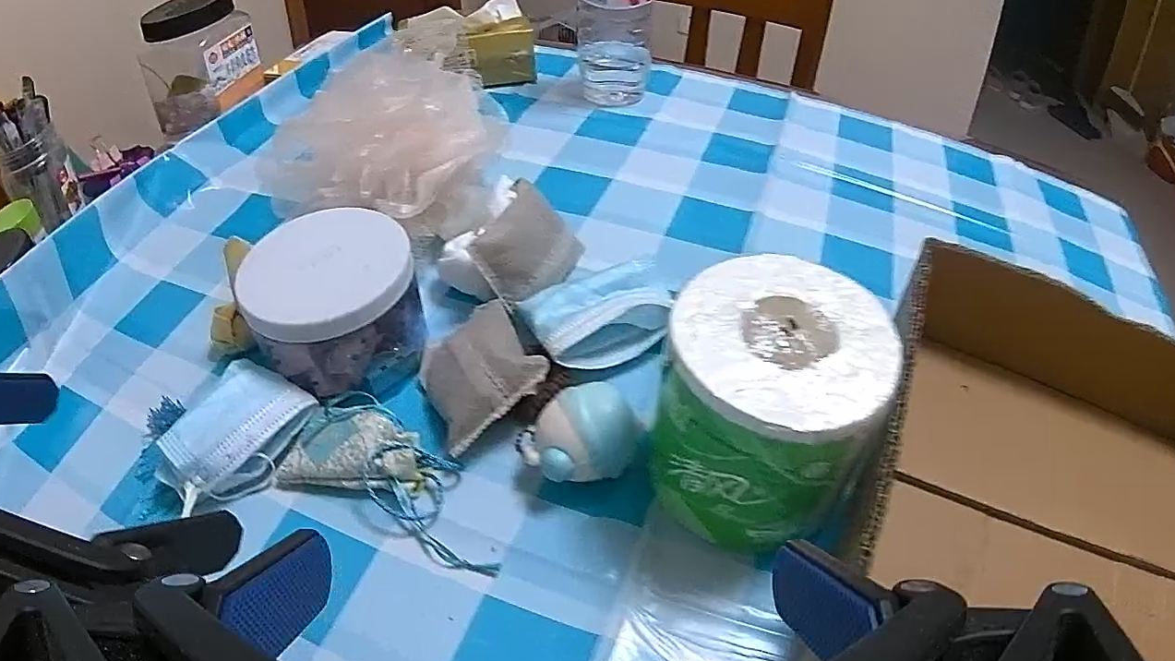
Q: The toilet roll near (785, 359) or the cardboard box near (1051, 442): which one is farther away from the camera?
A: Looks like the cardboard box.
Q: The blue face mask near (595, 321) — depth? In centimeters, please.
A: The depth is 36.6 centimeters.
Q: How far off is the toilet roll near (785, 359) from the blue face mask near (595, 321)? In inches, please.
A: approx 5.2 inches
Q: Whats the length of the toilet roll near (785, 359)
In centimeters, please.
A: Maybe 13.4 centimeters.
